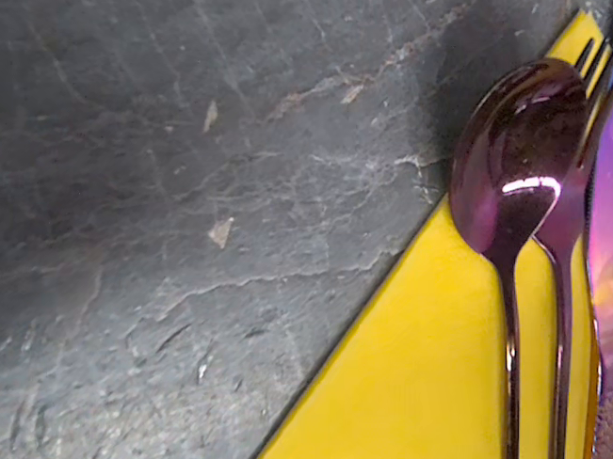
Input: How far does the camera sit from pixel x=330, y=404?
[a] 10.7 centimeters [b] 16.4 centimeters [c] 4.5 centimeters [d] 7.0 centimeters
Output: [b] 16.4 centimeters
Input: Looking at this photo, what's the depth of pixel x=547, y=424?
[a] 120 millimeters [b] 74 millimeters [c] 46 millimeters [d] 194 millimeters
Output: [d] 194 millimeters
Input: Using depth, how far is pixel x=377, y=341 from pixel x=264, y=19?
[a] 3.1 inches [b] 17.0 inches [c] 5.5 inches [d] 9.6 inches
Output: [a] 3.1 inches
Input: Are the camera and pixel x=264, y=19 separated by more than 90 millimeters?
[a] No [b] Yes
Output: [b] Yes
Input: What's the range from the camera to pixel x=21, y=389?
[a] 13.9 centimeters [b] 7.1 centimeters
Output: [a] 13.9 centimeters
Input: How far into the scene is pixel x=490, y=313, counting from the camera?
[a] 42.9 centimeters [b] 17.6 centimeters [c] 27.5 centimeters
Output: [b] 17.6 centimeters
